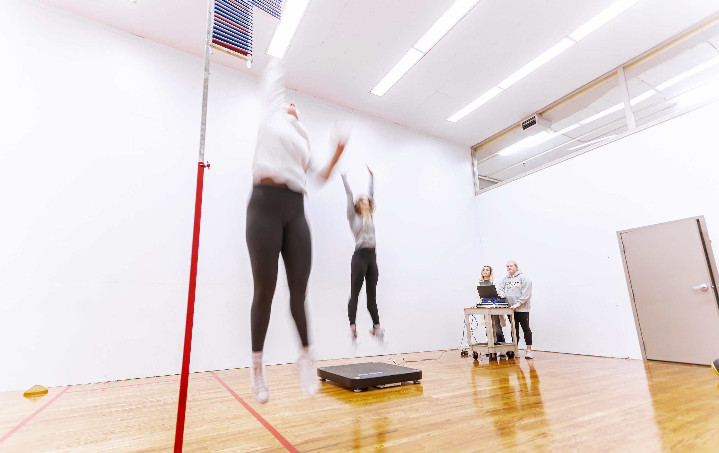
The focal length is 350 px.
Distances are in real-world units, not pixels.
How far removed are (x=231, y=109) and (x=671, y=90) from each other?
6662mm

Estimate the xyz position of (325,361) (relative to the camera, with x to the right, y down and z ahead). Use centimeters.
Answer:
(-48, 192, 494)

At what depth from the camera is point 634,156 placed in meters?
5.14

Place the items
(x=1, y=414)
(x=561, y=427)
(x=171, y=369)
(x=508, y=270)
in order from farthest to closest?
(x=508, y=270)
(x=171, y=369)
(x=1, y=414)
(x=561, y=427)

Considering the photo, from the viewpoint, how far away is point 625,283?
507cm

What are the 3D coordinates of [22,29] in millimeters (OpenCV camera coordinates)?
(-3963, -2319, 4090)

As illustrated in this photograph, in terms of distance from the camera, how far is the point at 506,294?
5.66 metres

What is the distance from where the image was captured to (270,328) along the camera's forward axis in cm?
477

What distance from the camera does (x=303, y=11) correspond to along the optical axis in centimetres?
437

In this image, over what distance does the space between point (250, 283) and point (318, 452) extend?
3.31 meters

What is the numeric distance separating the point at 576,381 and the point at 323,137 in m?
4.78

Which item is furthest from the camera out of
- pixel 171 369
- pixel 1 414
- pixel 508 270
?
pixel 508 270

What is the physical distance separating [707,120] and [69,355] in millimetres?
8044

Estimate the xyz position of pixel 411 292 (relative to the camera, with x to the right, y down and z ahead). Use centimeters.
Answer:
(92, 117, 616)

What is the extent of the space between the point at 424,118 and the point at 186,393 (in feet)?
20.6

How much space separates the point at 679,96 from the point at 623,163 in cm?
128

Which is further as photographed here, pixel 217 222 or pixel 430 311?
pixel 430 311

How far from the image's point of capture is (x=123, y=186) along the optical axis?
4273 millimetres

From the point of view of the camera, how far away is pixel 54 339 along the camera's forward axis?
3625mm

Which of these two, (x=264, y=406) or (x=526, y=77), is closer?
(x=264, y=406)

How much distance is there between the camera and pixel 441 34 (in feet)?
15.6

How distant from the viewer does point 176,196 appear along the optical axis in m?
4.55
